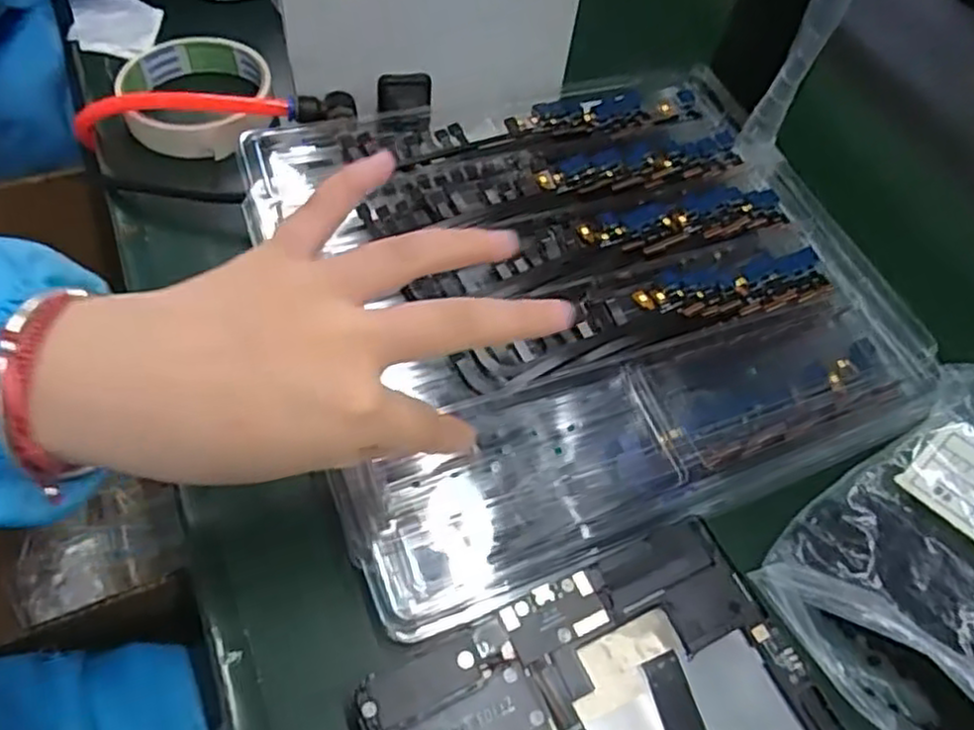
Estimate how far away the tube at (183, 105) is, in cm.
40.1
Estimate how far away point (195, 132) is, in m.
0.408
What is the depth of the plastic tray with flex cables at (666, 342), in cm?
33.0
